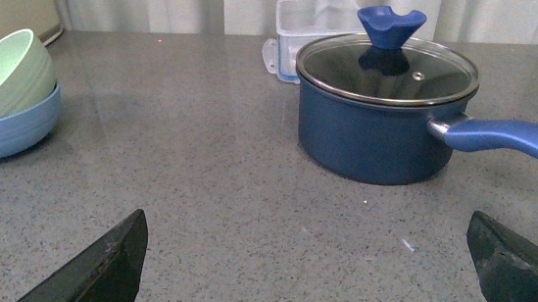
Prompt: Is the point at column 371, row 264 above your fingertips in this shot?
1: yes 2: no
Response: 2: no

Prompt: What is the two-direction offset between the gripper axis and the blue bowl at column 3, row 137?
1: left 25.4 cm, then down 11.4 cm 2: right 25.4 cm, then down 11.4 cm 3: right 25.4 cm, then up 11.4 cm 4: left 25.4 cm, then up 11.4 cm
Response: 1: left 25.4 cm, then down 11.4 cm

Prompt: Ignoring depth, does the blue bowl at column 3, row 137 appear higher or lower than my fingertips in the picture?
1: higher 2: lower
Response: 1: higher

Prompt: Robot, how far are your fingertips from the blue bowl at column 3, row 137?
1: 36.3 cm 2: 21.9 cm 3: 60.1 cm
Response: 1: 36.3 cm

